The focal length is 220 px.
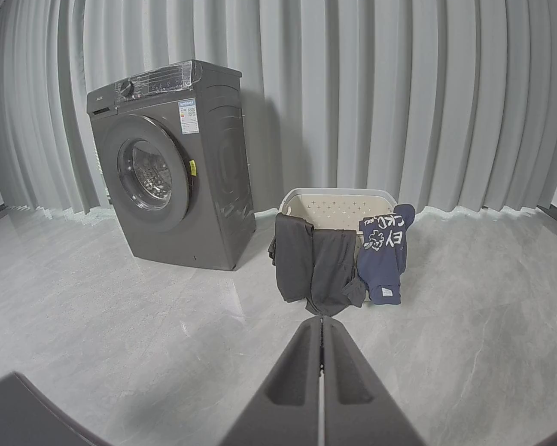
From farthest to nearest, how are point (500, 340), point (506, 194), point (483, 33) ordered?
point (506, 194), point (483, 33), point (500, 340)

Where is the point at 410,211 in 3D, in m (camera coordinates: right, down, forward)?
(0.390, -0.028, 0.593)

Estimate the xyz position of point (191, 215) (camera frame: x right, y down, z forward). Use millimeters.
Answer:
(-344, -27, 875)

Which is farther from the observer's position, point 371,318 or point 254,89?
point 254,89

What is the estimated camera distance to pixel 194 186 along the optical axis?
0.80 metres

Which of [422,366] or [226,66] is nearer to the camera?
[422,366]

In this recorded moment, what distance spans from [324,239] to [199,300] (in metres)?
0.57

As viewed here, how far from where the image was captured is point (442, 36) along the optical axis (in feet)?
2.40

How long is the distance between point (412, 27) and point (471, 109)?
0.56 m

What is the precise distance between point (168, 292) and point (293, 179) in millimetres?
884

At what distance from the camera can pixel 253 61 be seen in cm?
103.4

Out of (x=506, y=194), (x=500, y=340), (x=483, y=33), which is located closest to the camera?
(x=500, y=340)

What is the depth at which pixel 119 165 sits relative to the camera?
845mm

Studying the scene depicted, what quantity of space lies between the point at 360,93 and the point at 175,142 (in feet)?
2.94

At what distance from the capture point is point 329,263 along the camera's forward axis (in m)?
0.65

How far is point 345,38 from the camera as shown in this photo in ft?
2.88

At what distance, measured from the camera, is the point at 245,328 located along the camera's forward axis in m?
0.74

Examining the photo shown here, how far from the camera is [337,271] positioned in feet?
2.15

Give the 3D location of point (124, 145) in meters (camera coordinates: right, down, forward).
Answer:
(-0.632, -0.291, 0.798)

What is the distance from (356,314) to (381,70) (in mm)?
1170

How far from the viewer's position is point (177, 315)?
812 mm

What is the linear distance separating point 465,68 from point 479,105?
0.25 meters
